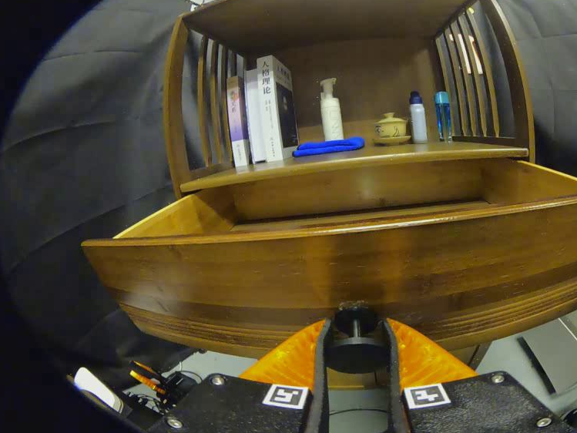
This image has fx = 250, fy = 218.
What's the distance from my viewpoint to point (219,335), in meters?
The camera is 0.181 meters from point (219,335).
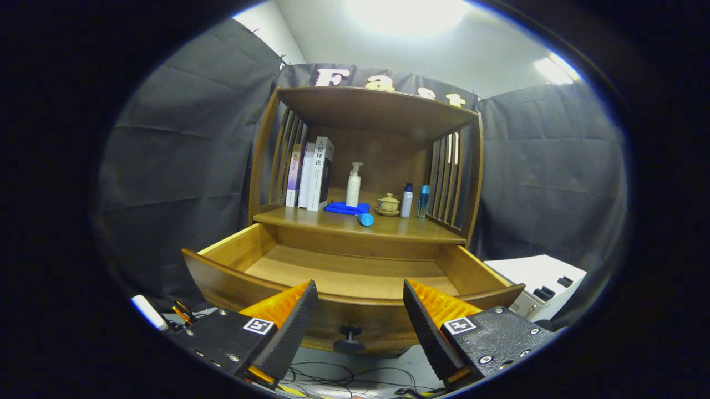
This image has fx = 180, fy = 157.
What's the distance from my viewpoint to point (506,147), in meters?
The camera is 0.910 meters from point (506,147).
